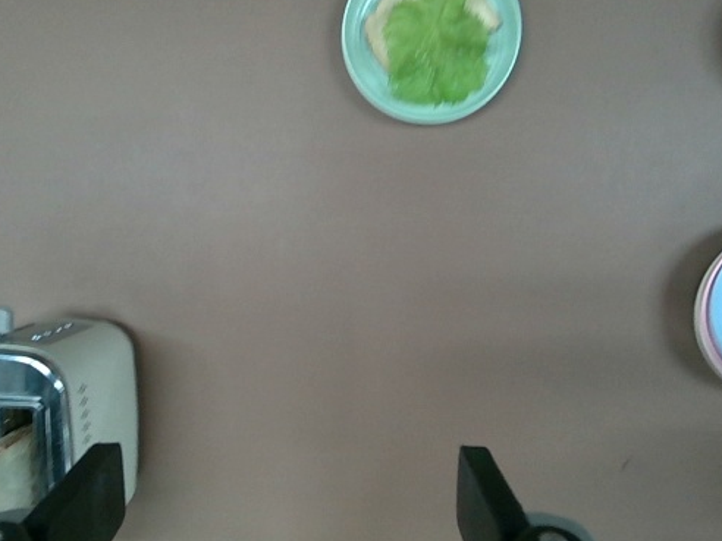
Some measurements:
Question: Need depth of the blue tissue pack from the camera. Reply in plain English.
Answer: The camera can't see the blue tissue pack from here.

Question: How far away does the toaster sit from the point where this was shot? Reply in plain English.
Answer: The toaster is at a depth of 58.3 centimetres.

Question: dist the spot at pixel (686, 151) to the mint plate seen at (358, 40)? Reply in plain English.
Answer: The distance from the spot at pixel (686, 151) to the mint plate seen at (358, 40) is 39.5 centimetres.

